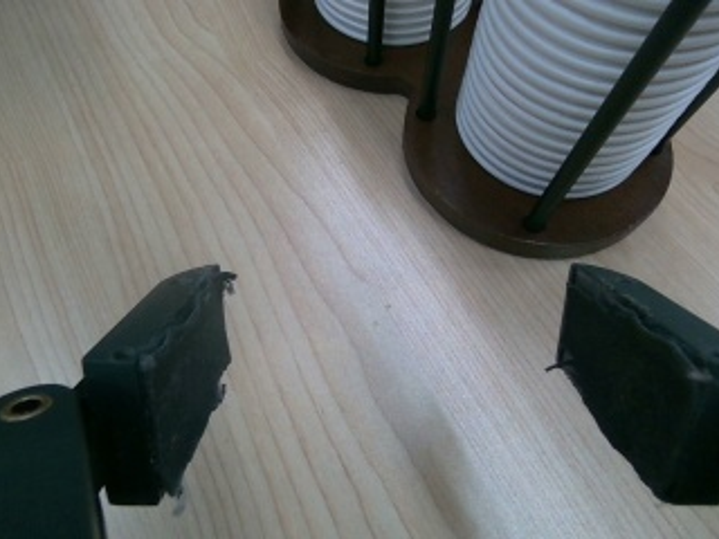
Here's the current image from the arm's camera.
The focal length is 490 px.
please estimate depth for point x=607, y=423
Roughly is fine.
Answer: around 9 cm
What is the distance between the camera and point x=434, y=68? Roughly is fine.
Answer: around 18 cm
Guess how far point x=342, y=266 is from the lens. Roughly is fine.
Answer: around 18 cm
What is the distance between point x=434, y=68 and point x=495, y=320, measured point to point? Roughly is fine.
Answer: around 9 cm
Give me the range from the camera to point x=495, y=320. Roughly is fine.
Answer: around 18 cm
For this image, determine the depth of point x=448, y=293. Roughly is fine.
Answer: around 18 cm
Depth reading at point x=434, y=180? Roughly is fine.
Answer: around 19 cm
